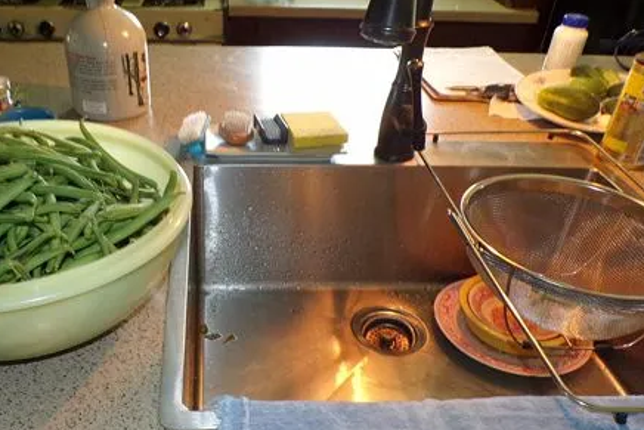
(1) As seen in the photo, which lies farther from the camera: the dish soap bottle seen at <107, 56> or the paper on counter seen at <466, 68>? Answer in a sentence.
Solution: It's the paper on counter.
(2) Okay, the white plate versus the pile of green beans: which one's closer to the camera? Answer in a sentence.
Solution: It's the pile of green beans.
